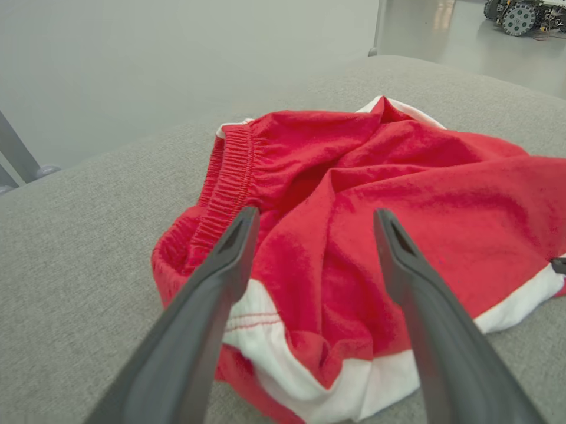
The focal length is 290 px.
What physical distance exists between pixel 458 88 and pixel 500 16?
2.498 m

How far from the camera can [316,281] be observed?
0.128m

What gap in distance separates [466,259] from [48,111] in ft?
2.042

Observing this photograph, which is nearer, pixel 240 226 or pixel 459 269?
pixel 240 226

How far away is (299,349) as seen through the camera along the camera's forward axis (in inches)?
3.91

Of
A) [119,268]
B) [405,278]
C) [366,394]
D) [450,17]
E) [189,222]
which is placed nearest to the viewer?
[405,278]

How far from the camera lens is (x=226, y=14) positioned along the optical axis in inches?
23.08

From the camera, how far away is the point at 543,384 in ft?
0.428

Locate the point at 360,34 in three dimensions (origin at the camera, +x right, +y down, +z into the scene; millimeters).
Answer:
(247, -568, 879)

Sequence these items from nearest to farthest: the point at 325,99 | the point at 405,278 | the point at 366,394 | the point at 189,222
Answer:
1. the point at 405,278
2. the point at 366,394
3. the point at 189,222
4. the point at 325,99

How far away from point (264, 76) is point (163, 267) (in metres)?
0.696

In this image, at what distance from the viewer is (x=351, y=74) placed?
42.6cm

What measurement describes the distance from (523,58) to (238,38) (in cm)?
200.0

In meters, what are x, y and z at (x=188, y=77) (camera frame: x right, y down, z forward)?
(-0.195, -0.282, 0.608)

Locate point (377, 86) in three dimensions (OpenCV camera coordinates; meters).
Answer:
(0.128, -0.171, 0.378)

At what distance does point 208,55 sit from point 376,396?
0.666 metres

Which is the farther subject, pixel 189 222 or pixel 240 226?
pixel 189 222

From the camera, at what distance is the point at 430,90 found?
364 mm

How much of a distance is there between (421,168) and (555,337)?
4.75 inches

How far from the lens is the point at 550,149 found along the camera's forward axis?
263mm

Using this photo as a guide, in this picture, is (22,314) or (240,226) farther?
(22,314)

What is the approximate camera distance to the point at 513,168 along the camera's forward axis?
6.67 inches

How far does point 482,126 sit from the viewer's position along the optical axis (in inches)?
11.49
